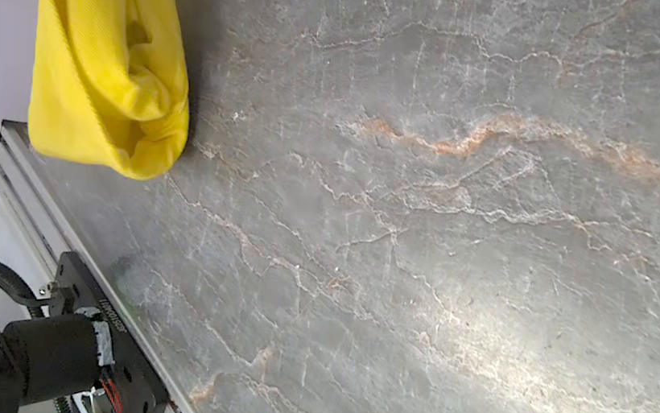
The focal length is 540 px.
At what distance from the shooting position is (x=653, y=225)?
0.614 ft

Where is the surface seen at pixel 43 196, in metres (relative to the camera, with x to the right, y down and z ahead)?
(-0.269, -0.008, 0.605)

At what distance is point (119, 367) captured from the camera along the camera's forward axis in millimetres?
477

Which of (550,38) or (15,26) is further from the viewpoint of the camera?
(15,26)

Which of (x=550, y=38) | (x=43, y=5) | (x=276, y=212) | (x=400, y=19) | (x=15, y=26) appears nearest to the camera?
(x=550, y=38)

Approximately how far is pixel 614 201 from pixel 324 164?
0.548 feet

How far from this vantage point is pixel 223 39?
390mm

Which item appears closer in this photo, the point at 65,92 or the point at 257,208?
the point at 257,208

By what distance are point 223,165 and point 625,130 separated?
26.7cm

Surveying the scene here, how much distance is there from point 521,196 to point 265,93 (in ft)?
0.616

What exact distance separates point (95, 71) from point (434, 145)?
0.757ft

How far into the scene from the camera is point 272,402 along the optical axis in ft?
1.150

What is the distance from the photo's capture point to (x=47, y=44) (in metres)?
0.412

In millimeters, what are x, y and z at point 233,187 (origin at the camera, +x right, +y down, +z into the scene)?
(-59, -11, 382)

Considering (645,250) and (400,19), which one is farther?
(400,19)

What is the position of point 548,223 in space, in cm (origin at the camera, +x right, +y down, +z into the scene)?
(9.4, 0.7, 21.9)

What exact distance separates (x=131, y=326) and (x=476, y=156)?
0.341 meters

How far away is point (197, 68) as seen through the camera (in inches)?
16.20

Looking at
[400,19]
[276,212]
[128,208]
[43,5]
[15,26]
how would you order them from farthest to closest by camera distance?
1. [15,26]
2. [128,208]
3. [43,5]
4. [276,212]
5. [400,19]

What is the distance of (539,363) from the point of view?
0.220m

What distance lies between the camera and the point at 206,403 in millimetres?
403

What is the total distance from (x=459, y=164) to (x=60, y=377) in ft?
1.214

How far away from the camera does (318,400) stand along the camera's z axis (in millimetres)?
321
